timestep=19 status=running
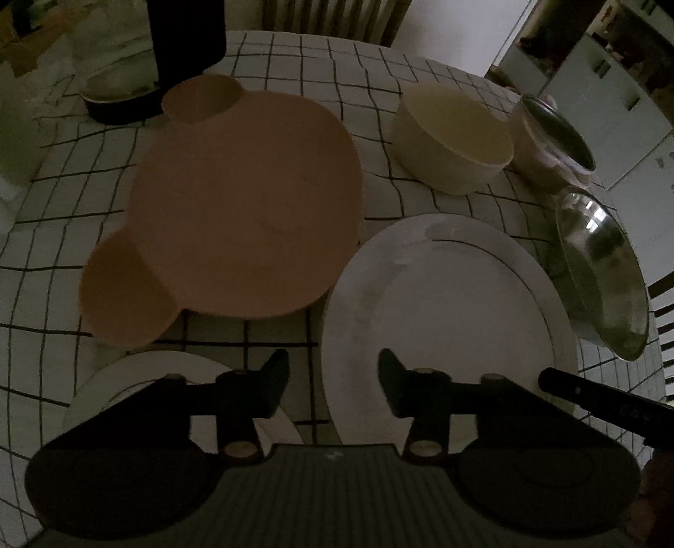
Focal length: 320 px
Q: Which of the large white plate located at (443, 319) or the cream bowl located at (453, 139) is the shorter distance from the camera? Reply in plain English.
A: Going with the large white plate.
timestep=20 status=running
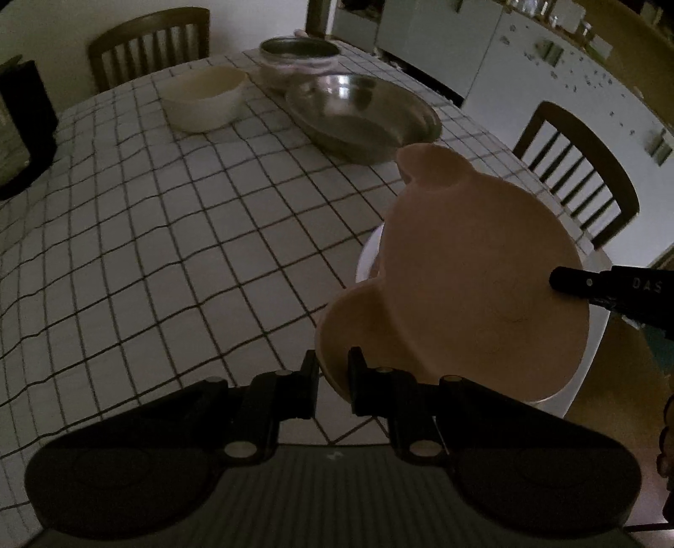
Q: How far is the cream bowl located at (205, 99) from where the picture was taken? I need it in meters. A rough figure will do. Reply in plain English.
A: That's 0.29m.
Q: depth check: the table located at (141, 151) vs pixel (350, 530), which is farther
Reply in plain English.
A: The table located at (141, 151) lies farther out.
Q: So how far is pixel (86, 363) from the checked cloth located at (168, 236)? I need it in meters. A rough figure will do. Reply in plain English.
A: 0.14m or so.
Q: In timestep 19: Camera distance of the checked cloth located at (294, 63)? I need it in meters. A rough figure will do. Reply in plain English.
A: The camera is 0.30m from the checked cloth located at (294, 63).
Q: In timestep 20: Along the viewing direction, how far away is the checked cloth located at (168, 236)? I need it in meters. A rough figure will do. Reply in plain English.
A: 0.26m, roughly.
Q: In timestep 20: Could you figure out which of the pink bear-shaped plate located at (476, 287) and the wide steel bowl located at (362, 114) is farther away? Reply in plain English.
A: I'd go with the wide steel bowl.
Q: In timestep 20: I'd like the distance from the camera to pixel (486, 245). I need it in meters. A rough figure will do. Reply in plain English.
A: Its depth is about 0.21m.
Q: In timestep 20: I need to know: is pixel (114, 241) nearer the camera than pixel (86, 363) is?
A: No.
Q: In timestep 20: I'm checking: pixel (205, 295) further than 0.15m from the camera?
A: Yes.
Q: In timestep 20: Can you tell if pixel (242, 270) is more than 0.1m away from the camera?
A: Yes.
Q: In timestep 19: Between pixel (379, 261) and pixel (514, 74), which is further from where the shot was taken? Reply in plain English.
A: Pixel (514, 74), I'd say.
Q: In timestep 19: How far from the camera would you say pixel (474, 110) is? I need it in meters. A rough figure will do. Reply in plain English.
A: Roughly 0.25m.
